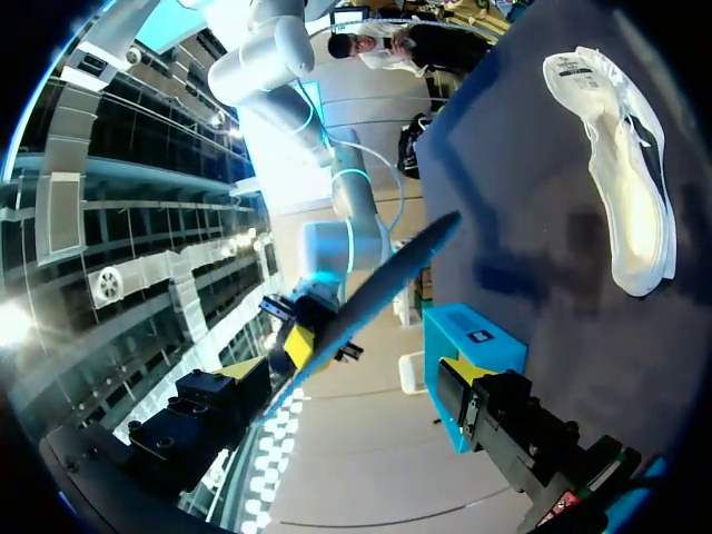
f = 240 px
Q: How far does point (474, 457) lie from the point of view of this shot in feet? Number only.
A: 4.1
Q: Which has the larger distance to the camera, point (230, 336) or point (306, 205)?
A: point (230, 336)
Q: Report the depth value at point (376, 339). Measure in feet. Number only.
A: 8.9
